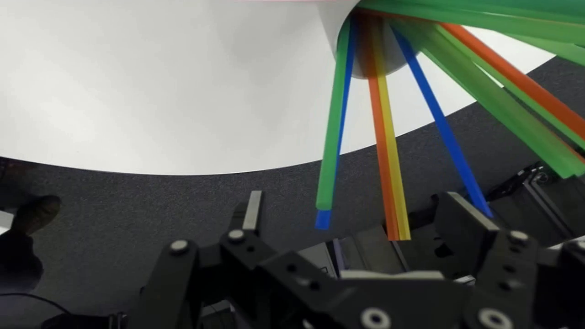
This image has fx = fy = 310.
Q1. Give me the depth of pixel 500,283. Give it in m. Return JSON.
A1. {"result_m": 0.08}

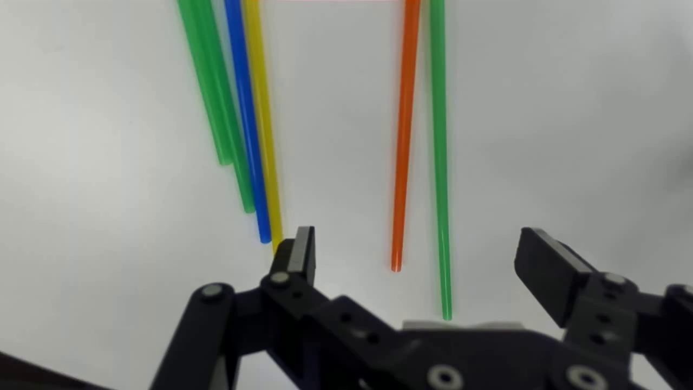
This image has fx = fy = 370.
Q2. Give me the depth of pixel 291,105. Give it in m. Return JSON.
A2. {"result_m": 0.22}

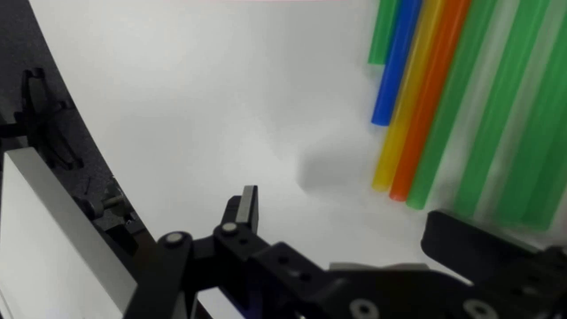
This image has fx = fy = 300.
Q3. Give me the depth of pixel 465,190. Give it in m. Return JSON.
A3. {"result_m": 0.12}

